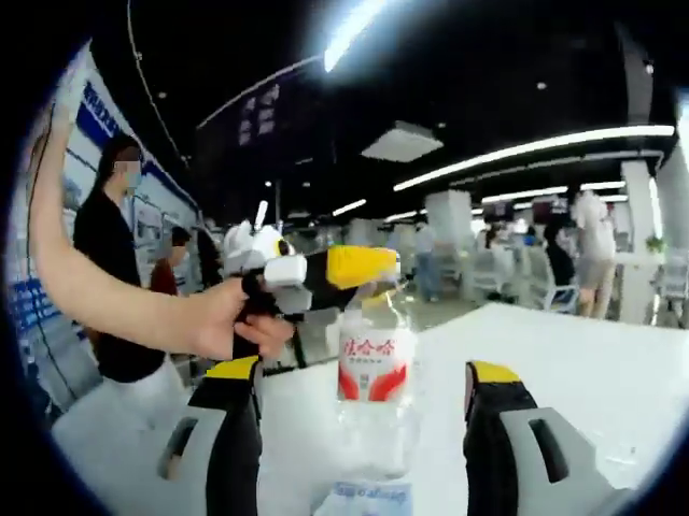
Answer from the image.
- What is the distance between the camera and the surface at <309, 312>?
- 21.6 cm or so.
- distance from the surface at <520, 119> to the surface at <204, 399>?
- It's about 391.0 cm.
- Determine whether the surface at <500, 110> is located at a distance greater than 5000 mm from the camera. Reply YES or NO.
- NO.
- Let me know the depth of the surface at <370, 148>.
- Roughly 307.9 cm.
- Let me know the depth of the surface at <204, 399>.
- Close to 6.2 cm.
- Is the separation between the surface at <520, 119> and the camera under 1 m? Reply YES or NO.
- NO.
